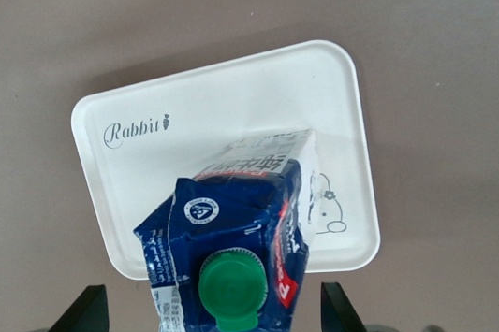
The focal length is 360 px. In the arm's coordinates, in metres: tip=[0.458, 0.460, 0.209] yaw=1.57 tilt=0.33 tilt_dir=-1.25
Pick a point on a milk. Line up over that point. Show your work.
Milk: pixel (227, 241)
Going straight down, the gripper lands at: (214, 289)
Error right in the image ≈ 0.003 m
Error up in the image ≈ 0.020 m
Image right, in the arm's axes = (cos(yaw), sin(yaw)) = (cos(1.57), sin(1.57)) = (0.001, 1.000)
Image up, in the arm's axes = (-sin(yaw), cos(yaw)) = (-1.000, 0.001)
Move = error right × image right + error up × image up = 0.003 × (0.001, 1.000) + 0.020 × (-1.000, 0.001) = (-0.020, 0.003) m
Goal = tip + move = (0.458, 0.460) + (-0.020, 0.003) = (0.438, 0.463) m
Distance to move = √((-0.020)² + 0.003²) = 0.02022 m
Lined up already (within 0.02 m)? 0.02022 ≥ 0.02, so no
